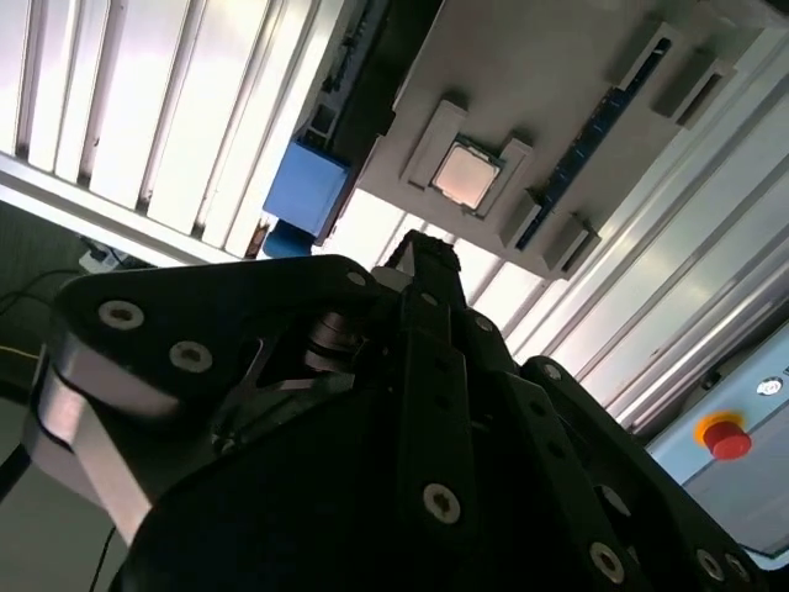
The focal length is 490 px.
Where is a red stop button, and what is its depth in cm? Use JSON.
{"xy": [727, 440], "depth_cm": 36.1}
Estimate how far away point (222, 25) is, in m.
0.278
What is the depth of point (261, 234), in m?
0.351
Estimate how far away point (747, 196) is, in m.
0.322
